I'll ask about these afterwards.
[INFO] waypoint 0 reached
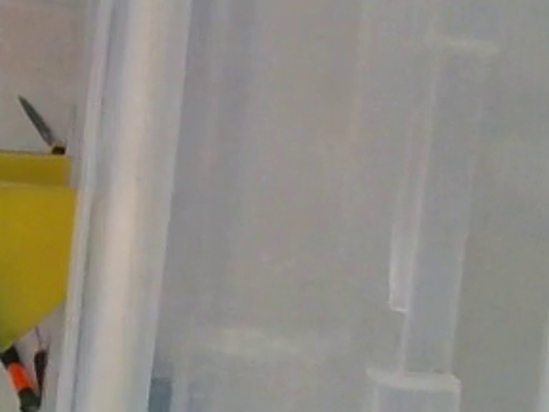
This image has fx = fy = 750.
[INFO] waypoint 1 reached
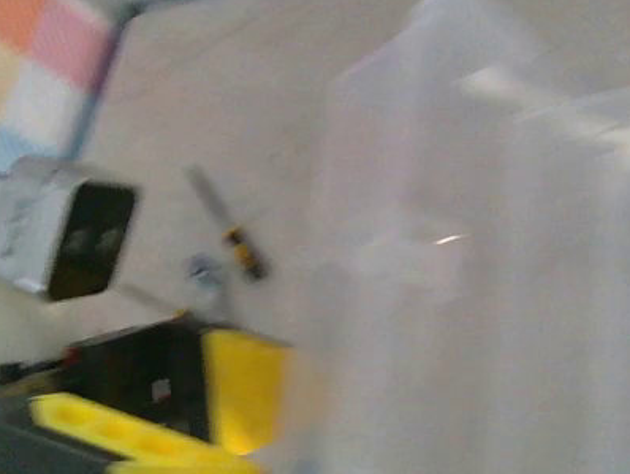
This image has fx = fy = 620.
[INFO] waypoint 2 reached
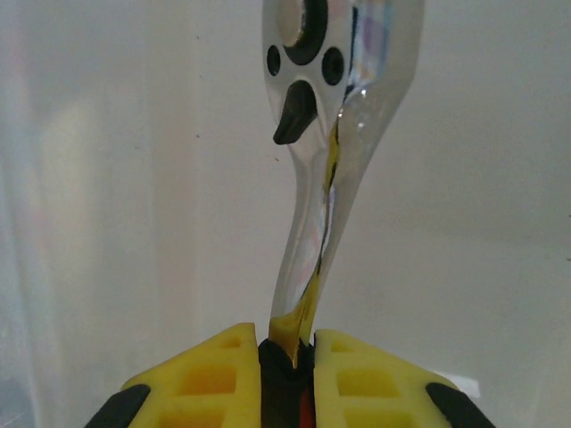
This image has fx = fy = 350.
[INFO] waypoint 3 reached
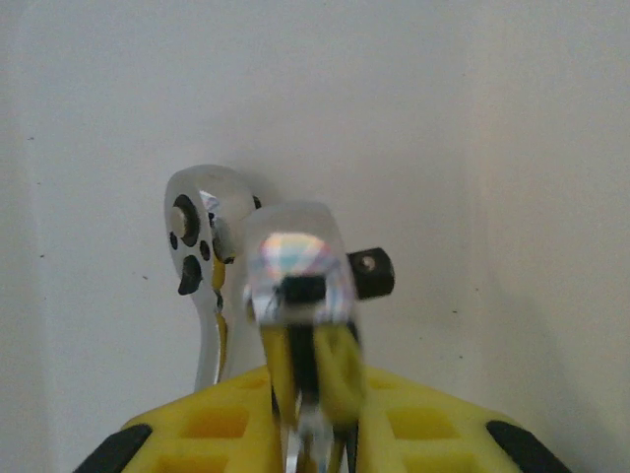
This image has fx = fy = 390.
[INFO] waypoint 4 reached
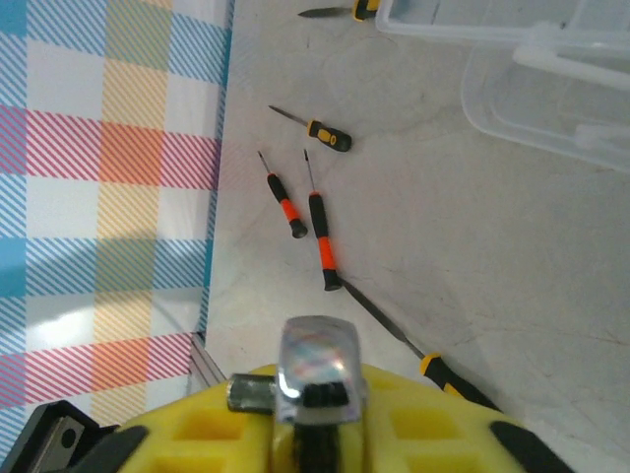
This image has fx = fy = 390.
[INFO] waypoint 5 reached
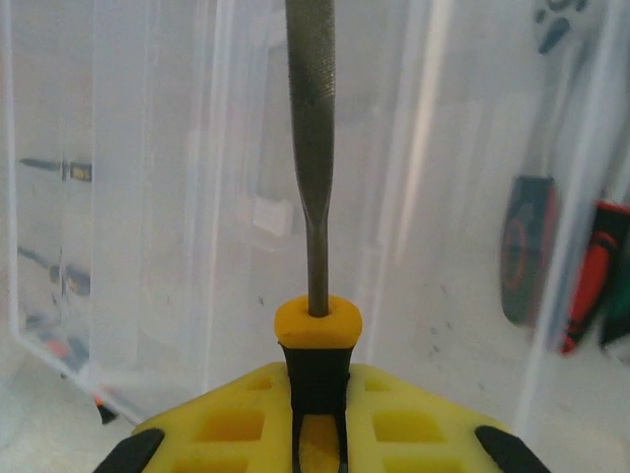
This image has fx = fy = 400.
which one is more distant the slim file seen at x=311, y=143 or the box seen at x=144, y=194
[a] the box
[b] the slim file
[a] the box
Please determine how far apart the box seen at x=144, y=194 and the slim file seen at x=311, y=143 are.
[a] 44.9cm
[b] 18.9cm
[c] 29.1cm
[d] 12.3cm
[c] 29.1cm
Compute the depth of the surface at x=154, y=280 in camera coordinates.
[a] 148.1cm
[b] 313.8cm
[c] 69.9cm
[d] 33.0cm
[d] 33.0cm
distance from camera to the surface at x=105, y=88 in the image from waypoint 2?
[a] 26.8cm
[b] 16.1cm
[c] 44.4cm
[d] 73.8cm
[b] 16.1cm
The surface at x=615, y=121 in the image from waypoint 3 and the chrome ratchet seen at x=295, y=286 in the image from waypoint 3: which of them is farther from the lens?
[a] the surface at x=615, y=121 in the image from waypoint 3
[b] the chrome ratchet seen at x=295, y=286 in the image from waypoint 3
[a] the surface at x=615, y=121 in the image from waypoint 3
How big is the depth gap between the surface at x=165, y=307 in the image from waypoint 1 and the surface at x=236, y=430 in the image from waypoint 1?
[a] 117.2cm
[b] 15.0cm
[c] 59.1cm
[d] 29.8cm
[d] 29.8cm
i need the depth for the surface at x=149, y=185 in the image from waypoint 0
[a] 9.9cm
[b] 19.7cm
[b] 19.7cm
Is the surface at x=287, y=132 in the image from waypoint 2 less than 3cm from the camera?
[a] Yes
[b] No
[b] No
